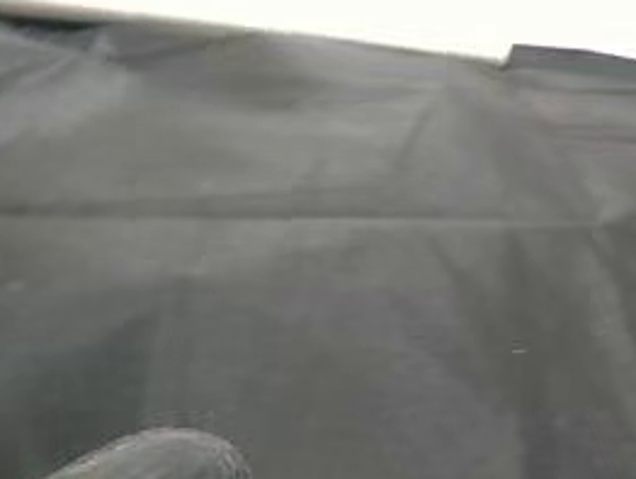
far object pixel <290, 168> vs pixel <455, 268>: pixel <290, 168>
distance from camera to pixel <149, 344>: 27.9 cm
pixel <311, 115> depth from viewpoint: 46.5 cm
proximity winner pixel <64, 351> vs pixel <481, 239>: pixel <64, 351>
